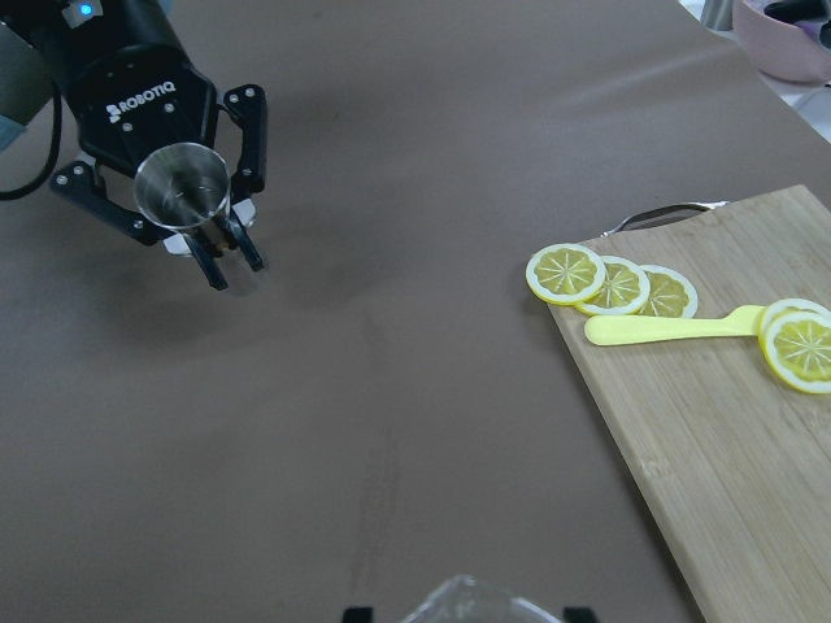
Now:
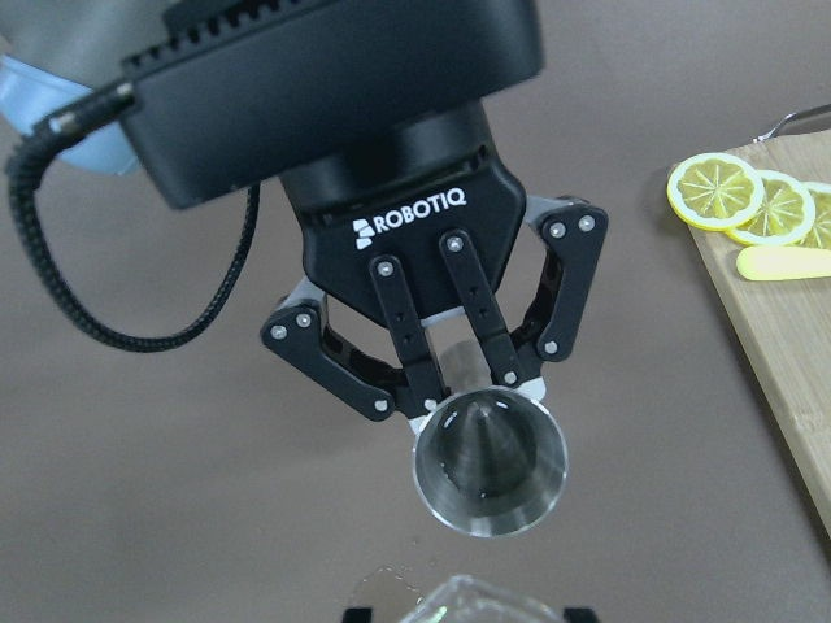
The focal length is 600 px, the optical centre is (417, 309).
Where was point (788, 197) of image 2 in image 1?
[627, 277]
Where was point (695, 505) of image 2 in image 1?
[557, 557]
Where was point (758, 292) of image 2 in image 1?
[606, 356]
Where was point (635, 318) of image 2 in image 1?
[501, 385]
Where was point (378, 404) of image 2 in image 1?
moved
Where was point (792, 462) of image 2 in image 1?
[648, 511]
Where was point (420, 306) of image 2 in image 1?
moved
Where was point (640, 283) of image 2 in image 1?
[506, 355]
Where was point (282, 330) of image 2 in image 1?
moved
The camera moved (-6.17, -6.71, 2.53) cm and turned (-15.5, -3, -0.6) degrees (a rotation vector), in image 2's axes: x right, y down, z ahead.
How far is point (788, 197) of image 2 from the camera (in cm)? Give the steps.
In image 1: (627, 277)
Lens distortion: small
With the camera's turn undone = (627, 277) rotated by (15.5, 3, 0.6) degrees = (677, 108)
Disparity in x = 677 - 788 = -111 px
Pixels from centre = 677 - 417 = 260 px
Depth = (focal length × move right - pixels from centre × move ahead) / disparity = (600 × (-6.17) - 260 × 2.53) / (-111) = (-3702 - 657.8) / (-111) = -4359.8 / (-111) = 39.3 cm
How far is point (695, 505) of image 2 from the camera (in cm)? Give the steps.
In image 1: (557, 557)
Lens distortion: small
With the camera's turn undone = (557, 557) rotated by (15.5, 3, 0.6) degrees = (578, 386)
Disparity in y = 386 - 505 = -119 px
Pixels from centre = 386 - 309 = 77 px
Depth = (focal length × move down - pixels from centre × move ahead) / disparity = (600 × (-6.71) - 77 × 2.53) / (-119) = (-4026 - 194.81) / (-119) = -4220.81 / (-119) = 35.5 cm
